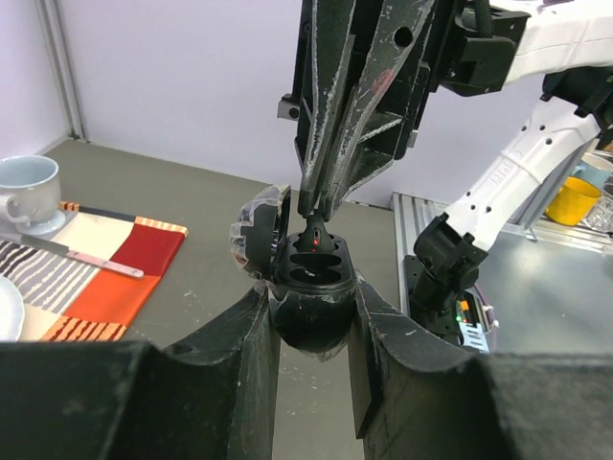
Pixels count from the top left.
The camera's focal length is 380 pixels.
**Camera-to-pixel [262, 74] range in cm? Number only.**
71.2

**Next, the distance between pixel [166, 31] and pixel [106, 230]. Use cm. Number only.**
38.8

**depth of pixel [568, 287] relative to pixel [280, 264], how much more
Use cm. Number only.**
57.3

**Tell me if pixel [106, 230] is farther away than pixel [166, 31]. True or false?**
False.

**depth check: pixel [212, 93] beyond pixel [170, 299]? True or false?**
True.

